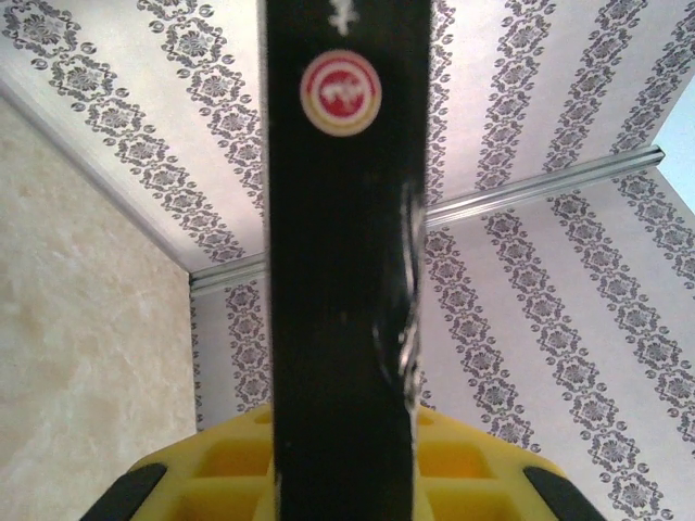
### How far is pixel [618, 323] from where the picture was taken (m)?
0.709 m

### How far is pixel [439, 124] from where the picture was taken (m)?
0.646 m

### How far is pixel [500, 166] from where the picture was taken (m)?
0.779 m

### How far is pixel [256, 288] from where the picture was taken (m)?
0.861 m

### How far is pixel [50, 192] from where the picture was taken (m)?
0.478 m

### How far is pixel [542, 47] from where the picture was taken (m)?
0.566 m

